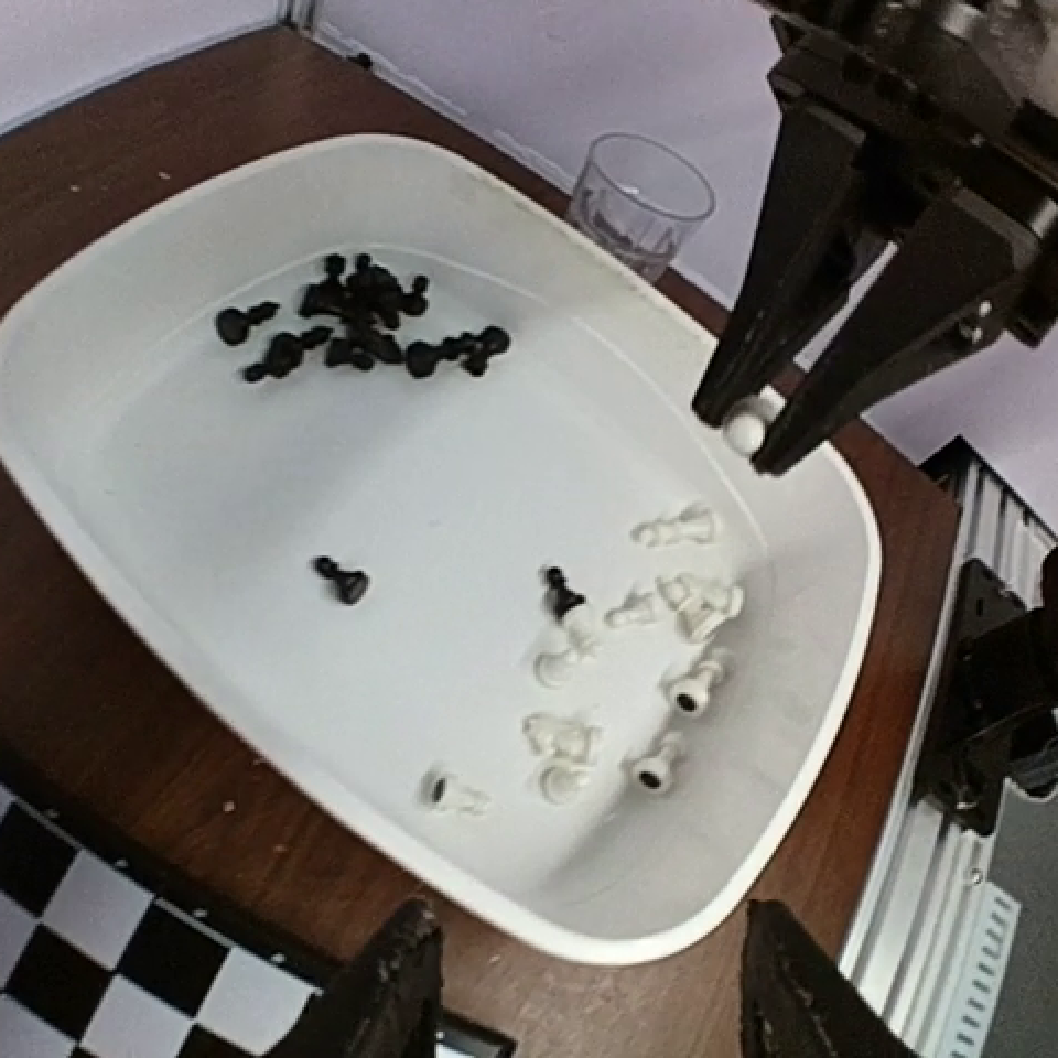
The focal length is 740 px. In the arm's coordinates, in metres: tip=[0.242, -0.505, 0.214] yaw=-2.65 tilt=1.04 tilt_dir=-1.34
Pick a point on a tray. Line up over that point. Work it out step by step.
Tray: at (84, 444)
Spot straight below the gripper: (387, 945)
Error right in the image ≈ -0.168 m
Error up in the image ≈ 0.181 m
Image right, in the arm's axes = (cos(yaw), sin(yaw)) = (cos(-2.65), sin(-2.65)) = (-0.882, -0.472)
Image up, in the arm's axes = (-sin(yaw), cos(yaw)) = (0.472, -0.882)
Move = error right × image right + error up × image up = -0.168 × (-0.882, -0.472) + 0.181 × (0.472, -0.882) = (0.234, -0.080) m
Target = tip + move = (0.242, -0.505) + (0.234, -0.080) = (0.476, -0.585) m
Distance to move = √(0.234² + (-0.080)²) = 0.247 m
Lined up before moving (within 0.02 m)? 0.247 ≥ 0.02, so no
